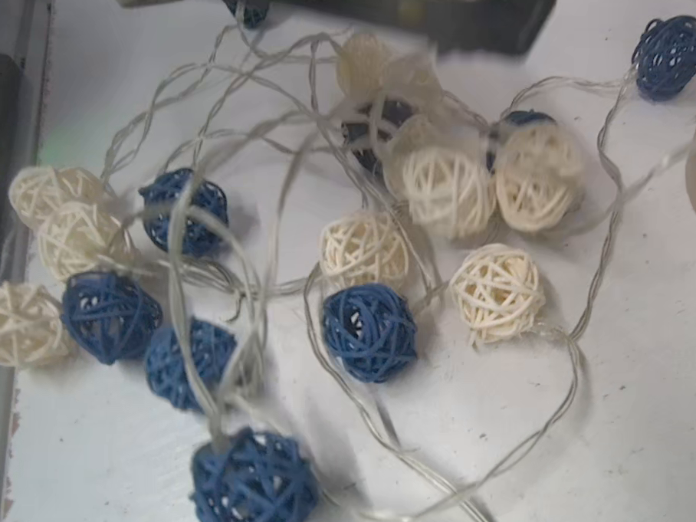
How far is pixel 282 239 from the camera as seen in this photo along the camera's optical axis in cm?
21.3

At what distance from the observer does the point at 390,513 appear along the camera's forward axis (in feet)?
0.447

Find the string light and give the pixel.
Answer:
(362, 249)

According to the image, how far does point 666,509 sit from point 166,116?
0.270 m

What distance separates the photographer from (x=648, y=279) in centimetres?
17.1

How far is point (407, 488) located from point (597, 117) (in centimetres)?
17.9

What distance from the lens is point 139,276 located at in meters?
0.210

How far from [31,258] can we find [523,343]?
19.9 centimetres

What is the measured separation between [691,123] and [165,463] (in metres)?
0.244

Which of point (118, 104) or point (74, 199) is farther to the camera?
point (118, 104)

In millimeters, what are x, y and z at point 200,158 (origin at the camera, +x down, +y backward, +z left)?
(-42, -252, 64)

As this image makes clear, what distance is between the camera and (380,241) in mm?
180

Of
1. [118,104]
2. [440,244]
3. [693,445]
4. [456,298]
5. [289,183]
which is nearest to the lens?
[693,445]

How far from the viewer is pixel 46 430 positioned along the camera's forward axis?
0.178 metres

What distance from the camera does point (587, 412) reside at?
14.5 centimetres

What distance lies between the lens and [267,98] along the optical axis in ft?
0.910

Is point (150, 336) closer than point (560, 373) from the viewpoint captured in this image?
No

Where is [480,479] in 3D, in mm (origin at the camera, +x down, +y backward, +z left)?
(59, -139, -39)
